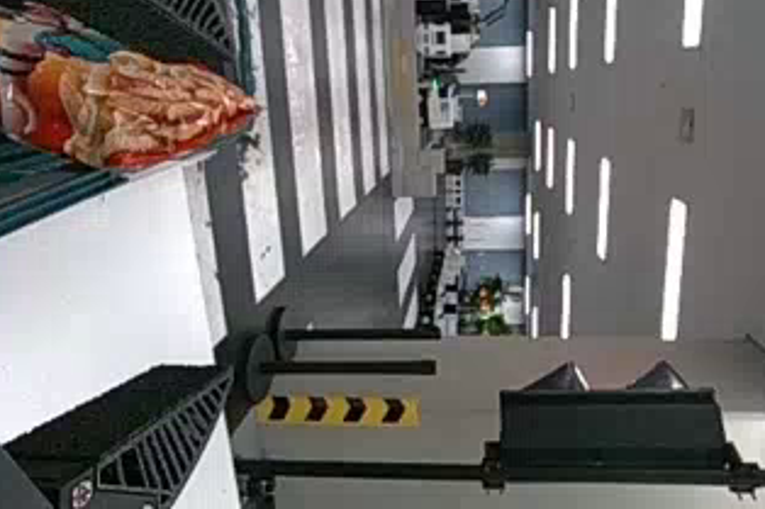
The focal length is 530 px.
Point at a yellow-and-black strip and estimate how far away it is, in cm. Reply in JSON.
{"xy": [286, 410], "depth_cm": 256.9}
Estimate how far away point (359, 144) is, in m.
4.954
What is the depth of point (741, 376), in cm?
267.7
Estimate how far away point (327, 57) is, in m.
3.888
